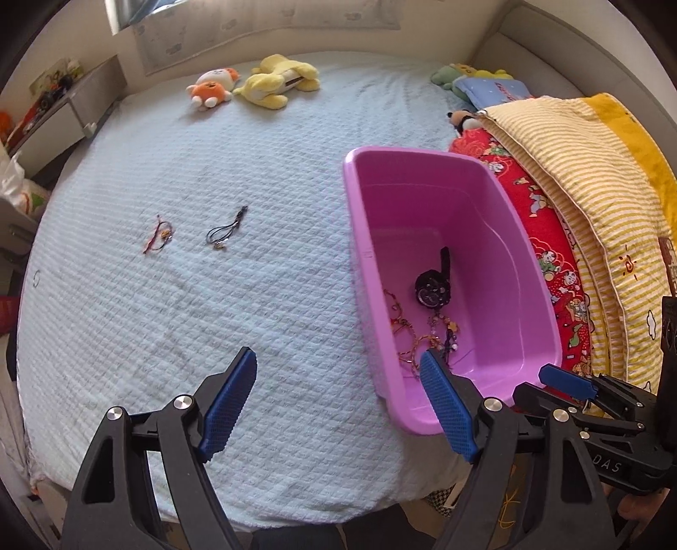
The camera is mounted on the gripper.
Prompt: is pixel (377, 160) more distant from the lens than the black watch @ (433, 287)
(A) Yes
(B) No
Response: B

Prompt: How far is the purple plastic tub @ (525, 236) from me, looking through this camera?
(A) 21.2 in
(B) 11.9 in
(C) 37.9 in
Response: B

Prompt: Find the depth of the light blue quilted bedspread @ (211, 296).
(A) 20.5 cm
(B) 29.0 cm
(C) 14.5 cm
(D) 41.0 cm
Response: D

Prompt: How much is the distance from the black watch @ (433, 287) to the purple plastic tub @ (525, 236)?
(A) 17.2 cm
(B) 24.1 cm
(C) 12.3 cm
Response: A

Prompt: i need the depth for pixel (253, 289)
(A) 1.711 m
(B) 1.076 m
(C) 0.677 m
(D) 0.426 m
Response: D

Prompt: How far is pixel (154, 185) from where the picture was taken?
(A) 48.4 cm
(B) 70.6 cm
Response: A

